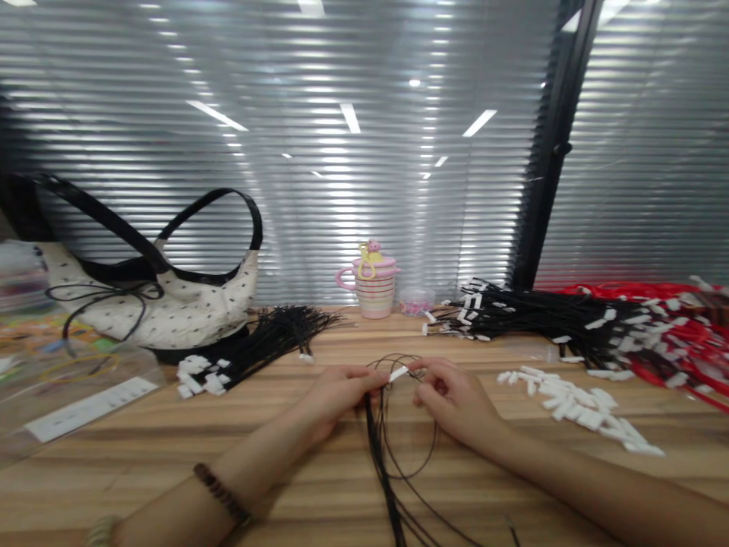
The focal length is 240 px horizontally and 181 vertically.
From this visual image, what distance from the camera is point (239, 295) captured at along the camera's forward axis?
44.6 cm

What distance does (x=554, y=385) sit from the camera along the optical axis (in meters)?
0.28

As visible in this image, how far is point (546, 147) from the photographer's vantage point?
45.2 cm

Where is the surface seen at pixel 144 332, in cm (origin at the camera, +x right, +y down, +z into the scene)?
(-31.7, 11.6, 40.9)

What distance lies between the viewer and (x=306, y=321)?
525 mm

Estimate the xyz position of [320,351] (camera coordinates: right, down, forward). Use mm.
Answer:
(-70, 174, 418)

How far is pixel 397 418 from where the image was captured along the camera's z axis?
27.5cm

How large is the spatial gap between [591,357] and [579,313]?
0.09 m

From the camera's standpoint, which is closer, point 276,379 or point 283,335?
point 276,379

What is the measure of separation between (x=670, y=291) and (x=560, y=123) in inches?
21.55

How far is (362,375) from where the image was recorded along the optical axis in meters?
0.30

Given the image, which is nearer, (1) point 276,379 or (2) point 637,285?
(1) point 276,379

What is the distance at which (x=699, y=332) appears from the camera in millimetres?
283

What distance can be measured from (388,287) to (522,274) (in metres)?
0.34

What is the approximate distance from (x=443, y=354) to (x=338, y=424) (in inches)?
7.92

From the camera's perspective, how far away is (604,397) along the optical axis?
0.25m

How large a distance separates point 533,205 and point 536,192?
3.5 cm

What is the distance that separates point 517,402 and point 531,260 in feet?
1.36

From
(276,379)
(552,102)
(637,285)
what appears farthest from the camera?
(637,285)

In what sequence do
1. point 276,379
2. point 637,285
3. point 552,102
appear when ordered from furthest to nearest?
point 637,285 > point 552,102 > point 276,379

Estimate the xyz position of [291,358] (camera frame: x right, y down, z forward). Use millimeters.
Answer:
(-113, 181, 407)

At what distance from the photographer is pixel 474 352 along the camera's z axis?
381 millimetres

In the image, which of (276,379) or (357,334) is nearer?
(276,379)
